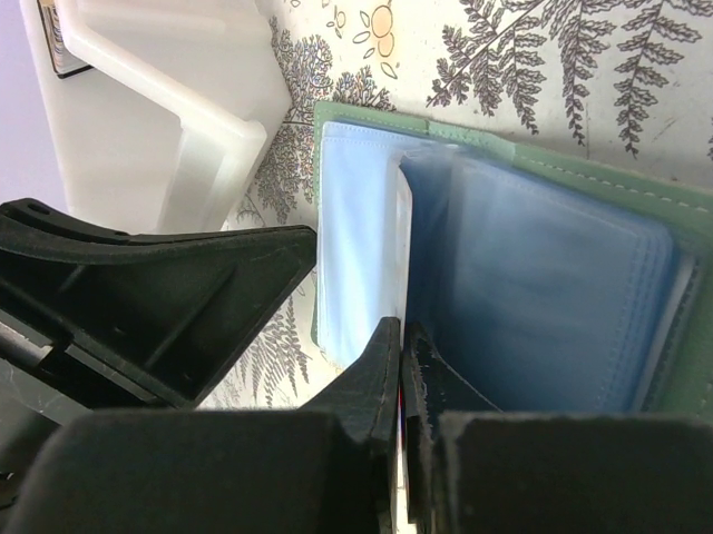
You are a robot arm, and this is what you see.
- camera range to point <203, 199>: 220 mm.
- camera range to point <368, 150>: 166 mm.
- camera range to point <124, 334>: 183 mm.
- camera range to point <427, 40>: 140 mm.
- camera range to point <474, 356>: 139 mm.
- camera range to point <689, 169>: 86 mm.
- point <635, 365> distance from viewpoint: 99 mm.
